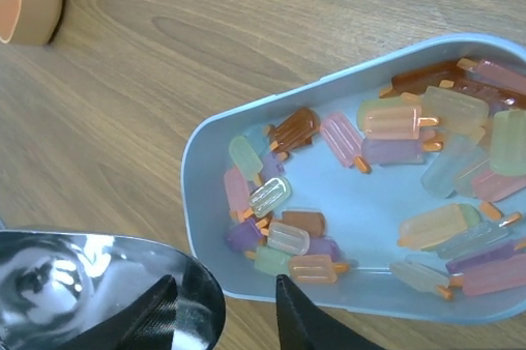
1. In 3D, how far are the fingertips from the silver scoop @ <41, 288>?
Approximately 8.1cm
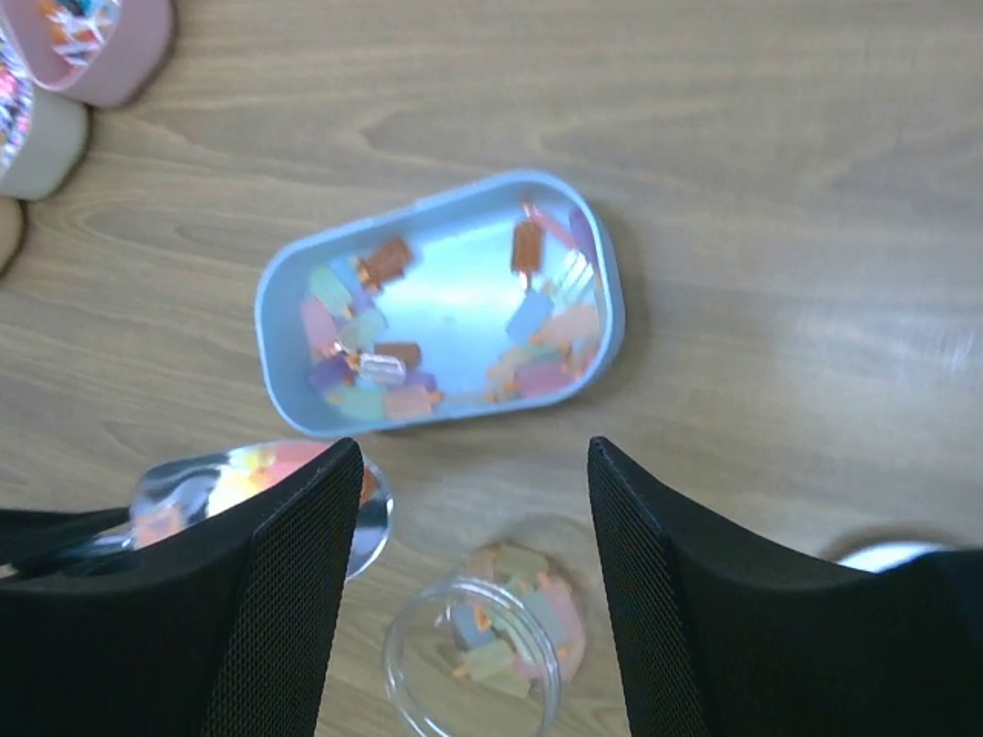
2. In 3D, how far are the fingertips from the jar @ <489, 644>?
Approximately 21.5cm
